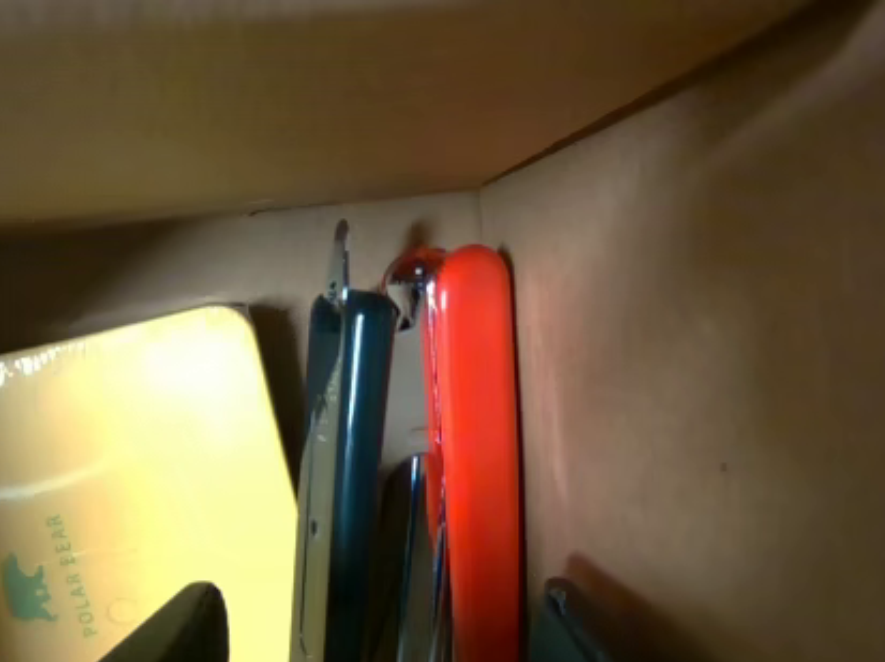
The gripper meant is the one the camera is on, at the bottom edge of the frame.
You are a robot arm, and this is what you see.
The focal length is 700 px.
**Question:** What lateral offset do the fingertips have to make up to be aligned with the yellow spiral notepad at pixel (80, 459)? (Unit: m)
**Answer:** left 0.051 metres

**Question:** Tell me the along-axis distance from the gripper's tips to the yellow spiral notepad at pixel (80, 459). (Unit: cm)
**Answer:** 3.3 centimetres

